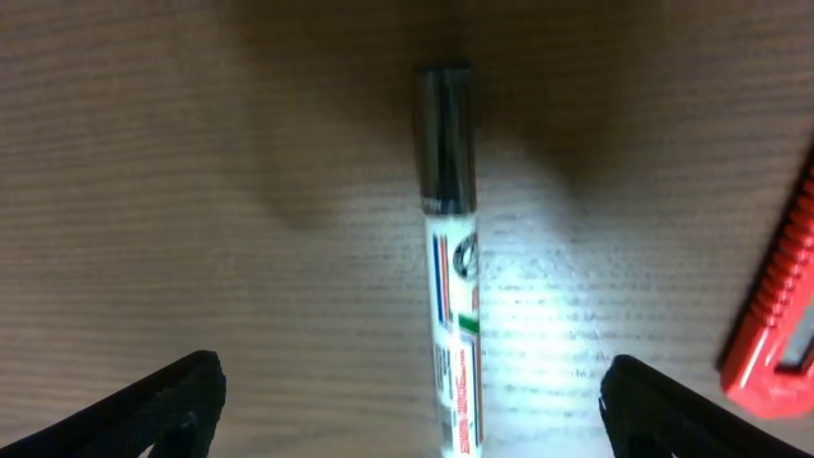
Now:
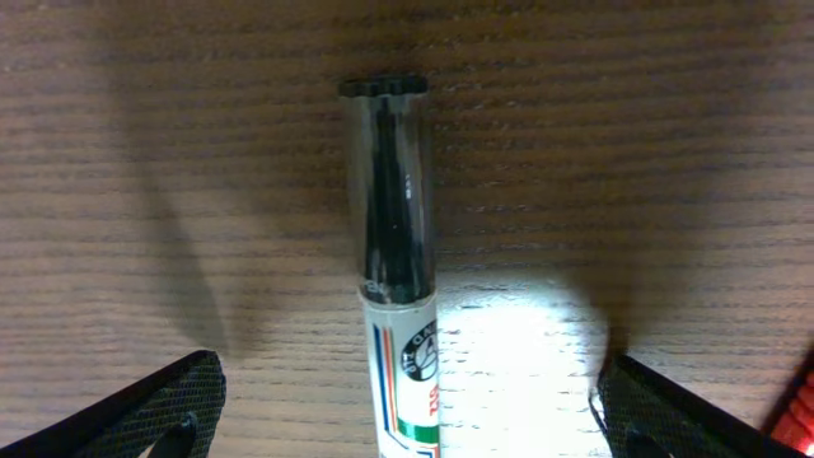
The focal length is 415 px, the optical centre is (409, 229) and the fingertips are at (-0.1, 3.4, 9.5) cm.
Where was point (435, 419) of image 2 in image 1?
[476, 313]
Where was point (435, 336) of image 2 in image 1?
[475, 244]
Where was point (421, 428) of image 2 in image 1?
[465, 319]
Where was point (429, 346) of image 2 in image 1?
[472, 251]
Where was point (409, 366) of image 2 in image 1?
[458, 265]
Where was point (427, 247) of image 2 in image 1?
[471, 173]
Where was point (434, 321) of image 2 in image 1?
[476, 232]
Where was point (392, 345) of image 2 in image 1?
[446, 249]
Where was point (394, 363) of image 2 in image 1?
[448, 264]
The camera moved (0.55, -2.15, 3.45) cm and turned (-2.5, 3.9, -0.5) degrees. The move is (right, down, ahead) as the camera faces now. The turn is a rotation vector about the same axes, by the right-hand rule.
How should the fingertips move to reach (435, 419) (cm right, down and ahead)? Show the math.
Match in image 1: (476, 313)
Lens distortion: small
With the camera's turn undone = (476, 313) rotated by (2.5, -3.9, 0.5) degrees = (446, 294)
Parallax in y = 294 - 419 = -125 px
Pixels from centre = 294 - 229 = 65 px
Depth = (focal length * move down - pixels from centre * move ahead) / parallax = (415 * (-2.15) - 65 * 3.45) / (-125) = (-892.25 - 224.25) / (-125) = -1116.5 / (-125) = 8.9 cm
Right of the camera = (x - centre x) * depth / focal length = (435 - 409) * 8.9 / 415 = 0.6 cm
Down from the camera = (y - centre y) * depth / focal length = (419 - 229) * 8.9 / 415 = 4.1 cm
Offset = (right, down, depth) - fingertips = (0.6, 4.1, 8.9) - (-0.1, 3.4, 9.5) = (0.7, 0.7, -0.6) cm
Is that point where the fingertips would close? yes
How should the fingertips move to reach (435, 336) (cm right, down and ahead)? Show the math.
Match in image 1: (475, 244)
Lens distortion: small
With the camera's turn undone = (475, 244) rotated by (2.5, -3.9, 0.5) degrees = (446, 226)
Parallax in y = 226 - 336 = -110 px
Pixels from centre = 226 - 229 = -3 px
Depth = (focal length * move down - pixels from centre * move ahead) / parallax = (415 * (-2.15) - (-3) * 3.45) / (-110) = (-892.25 - (-10.35)) / (-110) = -881.9 / (-110) = 8.0 cm
Right of the camera = (x - centre x) * depth / focal length = (435 - 409) * 8.0 / 415 = 0.5 cm
Down from the camera = (y - centre y) * depth / focal length = (336 - 229) * 8.0 / 415 = 2.1 cm
Offset = (right, down, depth) - fingertips = (0.5, 2.1, 8.0) - (-0.1, 3.4, 9.5) = (0.6, -1.3, -1.5) cm
Is that point where the fingertips would close? no
